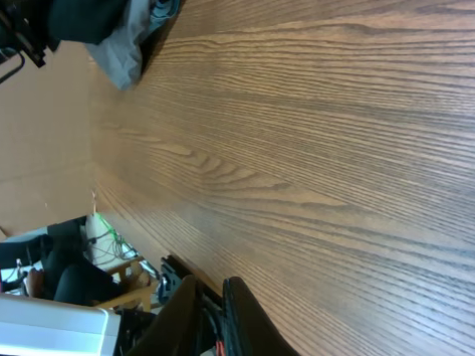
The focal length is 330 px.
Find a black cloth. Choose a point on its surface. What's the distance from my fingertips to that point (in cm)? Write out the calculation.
Where the fingertips would meet: pixel (210, 293), depth ≈ 9.5 cm
Black cloth: pixel (85, 14), depth ≈ 44.4 cm
Ahead = object depth - fingertip depth = 44.4 - 9.5 = 34.9 cm
Right of the fingertips ≈ -17.2 cm
Down from the fingertips ≈ -25.3 cm
Straight-line distance = sqrt(ahead^2 + right^2 + down^2) = sqrt(34.9^2 + (-17.2)^2 + (-25.3)^2) = 46.4 cm
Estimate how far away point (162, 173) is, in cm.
57.5
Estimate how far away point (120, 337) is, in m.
0.376
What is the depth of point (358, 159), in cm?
29.0
